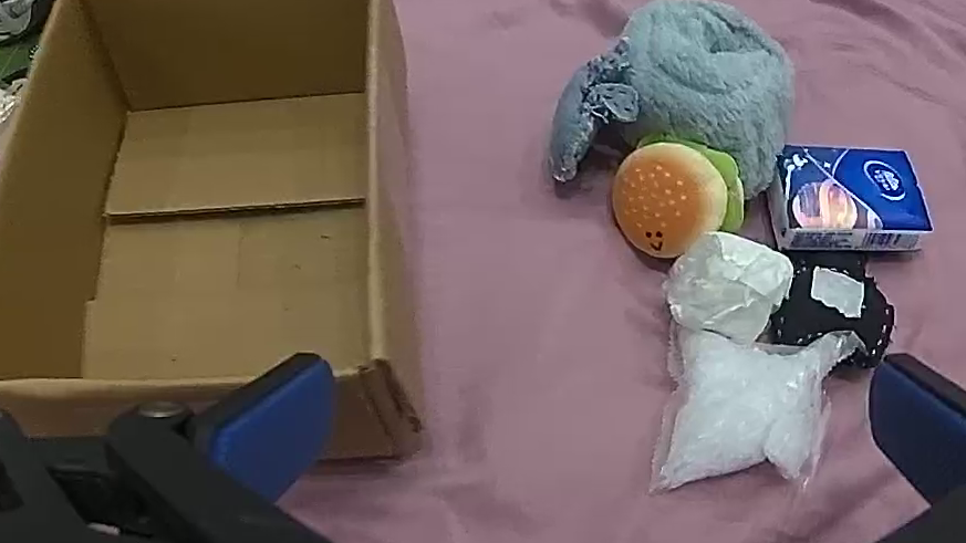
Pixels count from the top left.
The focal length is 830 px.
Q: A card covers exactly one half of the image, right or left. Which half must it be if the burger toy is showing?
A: Left
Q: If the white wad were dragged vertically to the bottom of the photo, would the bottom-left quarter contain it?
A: No
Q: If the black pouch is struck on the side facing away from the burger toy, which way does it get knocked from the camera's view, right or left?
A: Left
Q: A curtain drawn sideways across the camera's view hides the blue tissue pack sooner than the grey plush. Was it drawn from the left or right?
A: Right
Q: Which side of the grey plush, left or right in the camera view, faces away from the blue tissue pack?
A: Left
